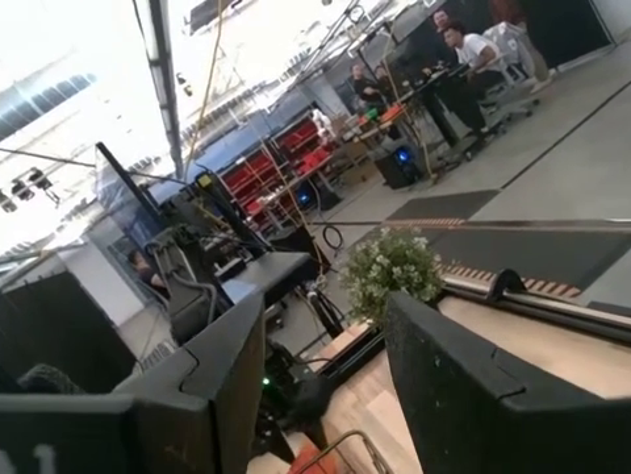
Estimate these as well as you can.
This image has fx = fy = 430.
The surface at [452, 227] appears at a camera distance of 3.4 m.
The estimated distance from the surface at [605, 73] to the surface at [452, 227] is 2.5 m.
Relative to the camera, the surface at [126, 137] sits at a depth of 4.2 m.
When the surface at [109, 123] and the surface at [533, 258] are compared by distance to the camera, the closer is the surface at [533, 258].
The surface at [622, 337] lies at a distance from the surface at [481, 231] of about 2.7 m.
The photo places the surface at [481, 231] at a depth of 3.1 m.
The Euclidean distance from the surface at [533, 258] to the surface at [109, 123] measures 3.8 m.
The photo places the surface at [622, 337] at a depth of 0.5 m.
